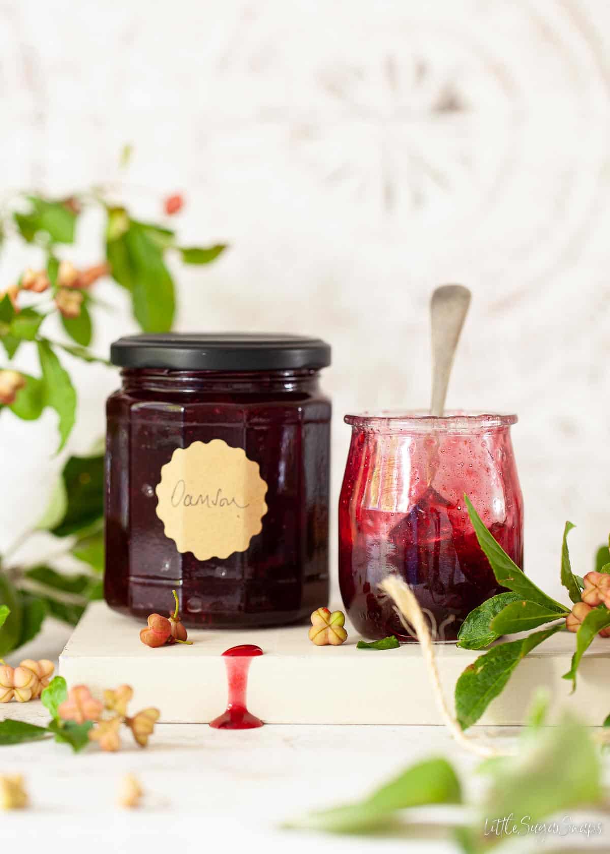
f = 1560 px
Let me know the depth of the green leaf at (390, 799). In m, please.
0.376 m.
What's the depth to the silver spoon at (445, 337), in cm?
51.8 cm.
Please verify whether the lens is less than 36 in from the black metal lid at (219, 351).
Yes.
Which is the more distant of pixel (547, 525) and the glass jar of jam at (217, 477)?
Pixel (547, 525).
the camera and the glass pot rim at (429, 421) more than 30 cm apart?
Yes.
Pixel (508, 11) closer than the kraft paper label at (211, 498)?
No.
